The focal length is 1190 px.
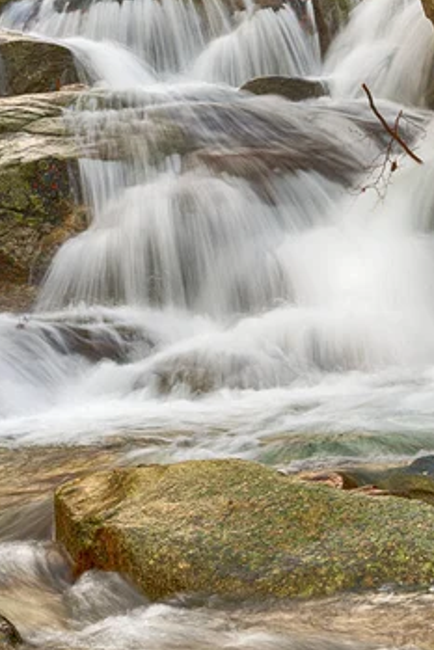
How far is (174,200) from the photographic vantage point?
978 centimetres

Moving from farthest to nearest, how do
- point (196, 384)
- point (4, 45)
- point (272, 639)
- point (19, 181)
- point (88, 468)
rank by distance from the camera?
point (4, 45), point (19, 181), point (196, 384), point (88, 468), point (272, 639)

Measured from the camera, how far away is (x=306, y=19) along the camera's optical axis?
14.2m

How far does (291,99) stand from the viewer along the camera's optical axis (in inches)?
485

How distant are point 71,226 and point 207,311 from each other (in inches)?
57.5

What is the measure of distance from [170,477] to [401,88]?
27.8 ft

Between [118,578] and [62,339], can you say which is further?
[62,339]

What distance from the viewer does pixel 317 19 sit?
14.1m

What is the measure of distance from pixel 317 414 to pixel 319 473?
177cm

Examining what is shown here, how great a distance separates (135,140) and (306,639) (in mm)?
7444

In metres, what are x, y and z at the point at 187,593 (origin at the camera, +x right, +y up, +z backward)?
(-0.10, -0.87, -3.94)

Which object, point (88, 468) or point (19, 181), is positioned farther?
point (19, 181)

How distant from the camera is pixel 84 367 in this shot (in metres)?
8.11

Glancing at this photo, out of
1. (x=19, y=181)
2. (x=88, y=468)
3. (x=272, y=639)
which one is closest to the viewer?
(x=272, y=639)

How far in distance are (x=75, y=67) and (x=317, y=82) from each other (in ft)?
8.81

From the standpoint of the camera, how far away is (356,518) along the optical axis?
13.2 feet

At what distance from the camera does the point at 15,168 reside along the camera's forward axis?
9731 millimetres

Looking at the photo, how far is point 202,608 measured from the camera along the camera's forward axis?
385 centimetres

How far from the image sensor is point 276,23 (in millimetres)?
14165

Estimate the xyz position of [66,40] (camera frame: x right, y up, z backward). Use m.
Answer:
(-1.79, 3.37, -14.07)

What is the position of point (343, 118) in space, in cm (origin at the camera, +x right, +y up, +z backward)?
(121, 197, -1128)

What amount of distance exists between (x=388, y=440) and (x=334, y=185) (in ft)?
15.4

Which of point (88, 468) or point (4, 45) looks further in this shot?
point (4, 45)
